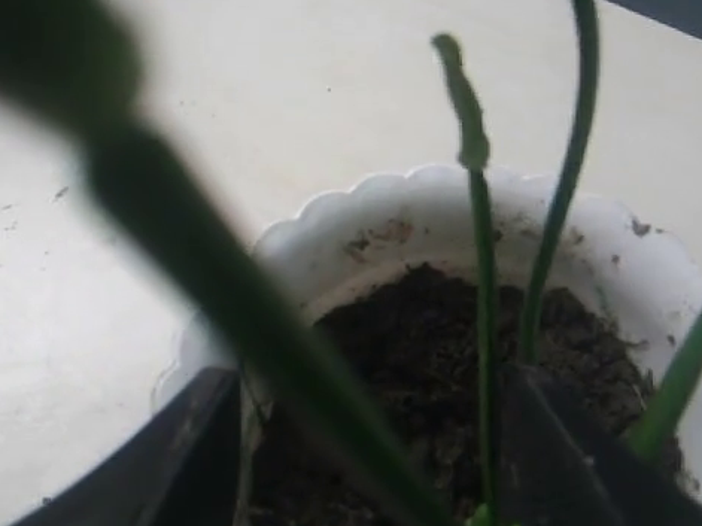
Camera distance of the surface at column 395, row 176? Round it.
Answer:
7 in
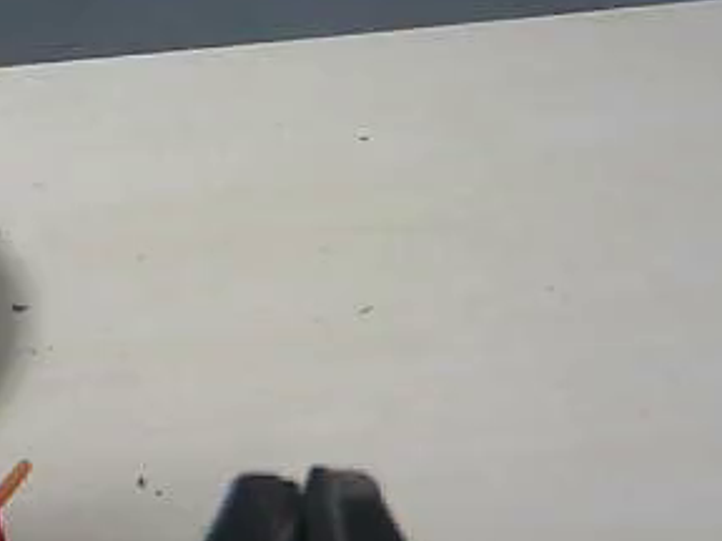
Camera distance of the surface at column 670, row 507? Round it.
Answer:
14 in
